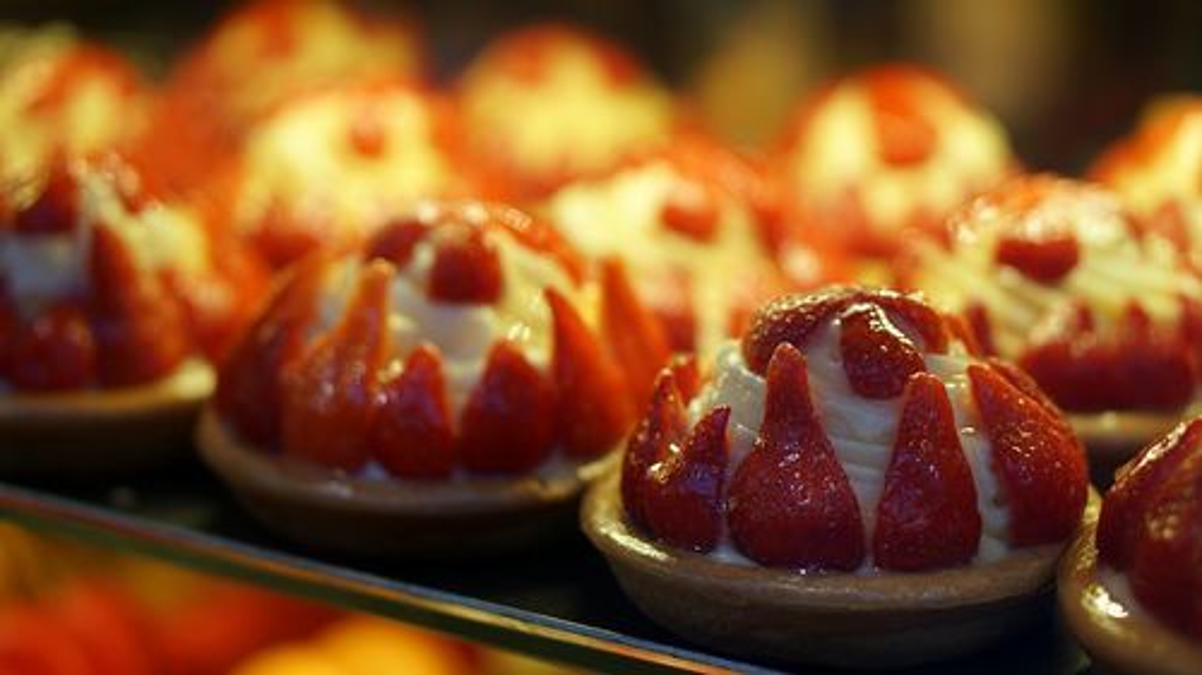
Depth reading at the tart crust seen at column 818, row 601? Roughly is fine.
45 centimeters
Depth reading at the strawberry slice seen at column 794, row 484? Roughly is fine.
46 centimeters
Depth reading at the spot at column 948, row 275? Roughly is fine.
56 centimeters
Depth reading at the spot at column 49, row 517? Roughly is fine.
57 centimeters
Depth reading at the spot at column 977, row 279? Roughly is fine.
56 centimeters
